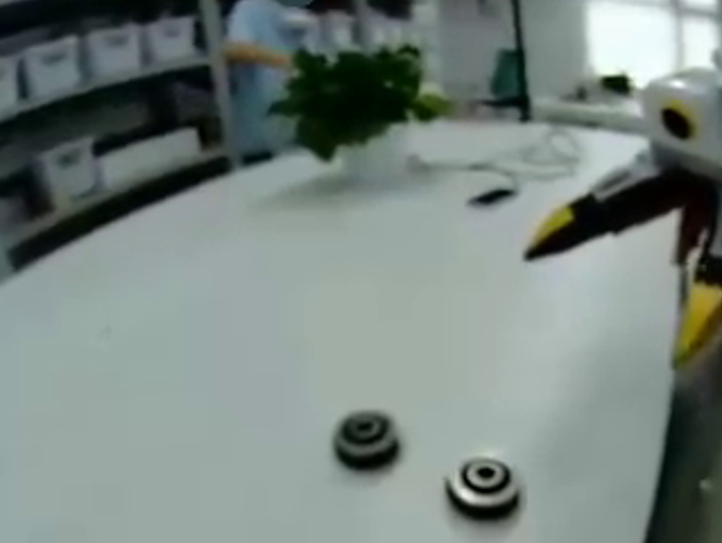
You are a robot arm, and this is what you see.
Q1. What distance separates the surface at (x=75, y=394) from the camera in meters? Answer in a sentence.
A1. The distance between the lens and the surface at (x=75, y=394) is 0.41 metres.

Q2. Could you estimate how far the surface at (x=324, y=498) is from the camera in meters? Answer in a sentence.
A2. Looking through the camera, the surface at (x=324, y=498) is about 0.27 metres away.

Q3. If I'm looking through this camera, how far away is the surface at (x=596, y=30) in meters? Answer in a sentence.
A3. The range from the camera to the surface at (x=596, y=30) is 3.87 metres.

